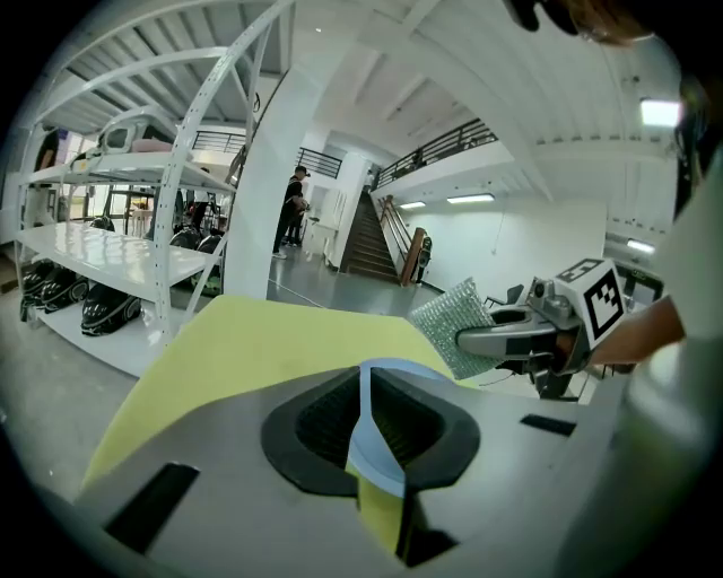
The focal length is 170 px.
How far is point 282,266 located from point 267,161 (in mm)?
1856

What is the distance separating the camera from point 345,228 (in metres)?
2.943

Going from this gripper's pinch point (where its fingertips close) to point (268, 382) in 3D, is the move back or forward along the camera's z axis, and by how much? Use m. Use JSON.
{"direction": "forward", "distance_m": 0.114}

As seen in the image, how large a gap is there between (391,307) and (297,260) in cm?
196.6

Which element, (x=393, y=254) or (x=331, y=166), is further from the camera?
(x=331, y=166)

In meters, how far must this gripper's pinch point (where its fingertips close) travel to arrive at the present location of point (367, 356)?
0.286

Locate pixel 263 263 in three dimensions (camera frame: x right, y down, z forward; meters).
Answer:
(-0.638, -0.142, 0.965)

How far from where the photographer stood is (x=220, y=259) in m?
0.820

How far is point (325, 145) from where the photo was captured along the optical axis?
5.186m

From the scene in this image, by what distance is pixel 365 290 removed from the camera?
8.205 ft

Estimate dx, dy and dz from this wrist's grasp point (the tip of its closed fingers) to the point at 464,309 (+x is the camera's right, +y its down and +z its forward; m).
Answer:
(0.097, -0.028, 0.056)

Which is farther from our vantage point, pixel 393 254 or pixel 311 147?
pixel 311 147

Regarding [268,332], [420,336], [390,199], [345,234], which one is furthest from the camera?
[390,199]

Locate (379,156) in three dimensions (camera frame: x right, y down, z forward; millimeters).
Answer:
(509, -5208, 5828)

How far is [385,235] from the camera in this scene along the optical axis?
4.747 meters

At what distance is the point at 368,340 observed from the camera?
1.434ft

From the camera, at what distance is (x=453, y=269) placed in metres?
3.890

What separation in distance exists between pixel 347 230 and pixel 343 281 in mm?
929

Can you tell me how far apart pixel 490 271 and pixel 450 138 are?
10.101 ft

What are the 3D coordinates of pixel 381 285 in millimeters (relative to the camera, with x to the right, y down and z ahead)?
(276, -24, 3095)

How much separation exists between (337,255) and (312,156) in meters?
4.914

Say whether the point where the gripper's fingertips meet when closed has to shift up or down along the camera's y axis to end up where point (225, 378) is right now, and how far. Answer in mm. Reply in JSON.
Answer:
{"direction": "down", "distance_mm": 84}

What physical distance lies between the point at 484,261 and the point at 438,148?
288.6 centimetres

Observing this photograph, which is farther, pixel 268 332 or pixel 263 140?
pixel 263 140

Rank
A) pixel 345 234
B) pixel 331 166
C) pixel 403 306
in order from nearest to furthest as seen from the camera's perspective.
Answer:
pixel 403 306
pixel 345 234
pixel 331 166

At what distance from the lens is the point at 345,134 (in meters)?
5.265

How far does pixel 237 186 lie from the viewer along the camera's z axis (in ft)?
2.243
